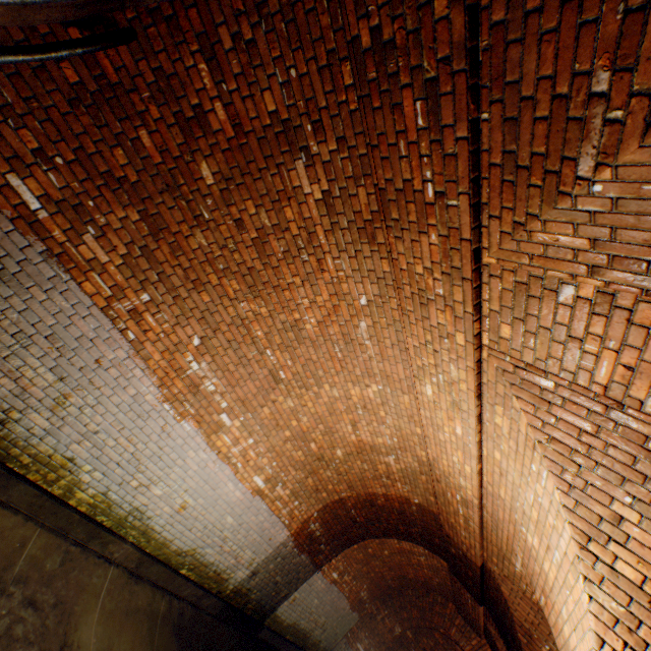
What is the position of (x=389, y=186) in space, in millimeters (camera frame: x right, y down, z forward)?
(488, -1066, 2498)

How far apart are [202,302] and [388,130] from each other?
274 cm

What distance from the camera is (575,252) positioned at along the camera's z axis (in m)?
1.77

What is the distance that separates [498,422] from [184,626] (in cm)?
600

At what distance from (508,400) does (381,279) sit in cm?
161

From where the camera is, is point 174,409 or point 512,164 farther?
point 174,409

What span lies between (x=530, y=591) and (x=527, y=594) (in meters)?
0.25

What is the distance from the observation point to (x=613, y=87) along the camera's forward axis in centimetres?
118

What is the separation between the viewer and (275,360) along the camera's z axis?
4.61 metres

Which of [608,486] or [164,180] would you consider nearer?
[608,486]

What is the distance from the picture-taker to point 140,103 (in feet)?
9.20

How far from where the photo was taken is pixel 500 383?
9.29 feet

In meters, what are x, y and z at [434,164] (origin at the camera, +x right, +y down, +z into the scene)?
(0.70, -1.03, 2.08)

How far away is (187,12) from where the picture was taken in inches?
97.0

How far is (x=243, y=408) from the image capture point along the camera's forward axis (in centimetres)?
487

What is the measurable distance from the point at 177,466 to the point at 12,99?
4339mm

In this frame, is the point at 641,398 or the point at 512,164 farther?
the point at 641,398

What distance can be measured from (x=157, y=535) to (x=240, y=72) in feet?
19.5

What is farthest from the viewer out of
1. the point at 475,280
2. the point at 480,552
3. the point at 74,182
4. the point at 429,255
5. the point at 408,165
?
the point at 480,552

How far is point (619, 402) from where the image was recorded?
210 cm

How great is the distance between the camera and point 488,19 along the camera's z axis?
1.54 meters

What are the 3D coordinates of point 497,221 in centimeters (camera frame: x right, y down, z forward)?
(108, -66, 204)

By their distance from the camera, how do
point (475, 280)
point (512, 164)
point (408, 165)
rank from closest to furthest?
point (512, 164)
point (408, 165)
point (475, 280)
